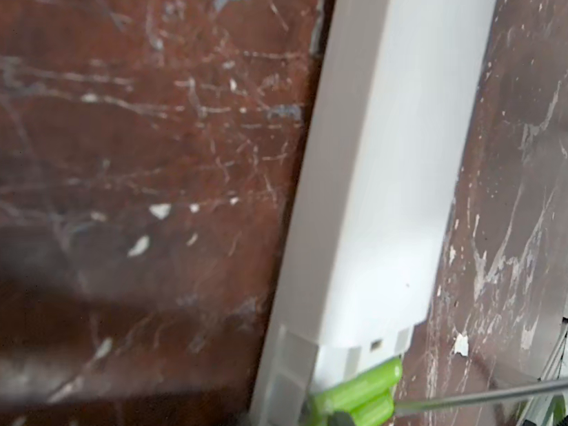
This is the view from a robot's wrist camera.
Estimate the distance that separates the surface at (447, 23) and the surface at (39, 49). In inches, please. Just the number.
3.4
Does the surface at (458, 109) or the surface at (412, 358) sit farther from the camera?
surface at (412, 358)
Camera-to-surface at (378, 154) range (inches)? Just the number.
3.7
Find the distance between the surface at (39, 49) and the camera. In inches, please. Just the number.
2.1
Could you estimate how far the surface at (447, 23) is from the camera (inches)? Just the number.
4.1
Report the point-to-point distance between the surface at (82, 135) and the surface at (458, 109). In inches, please. Just the number.
3.8
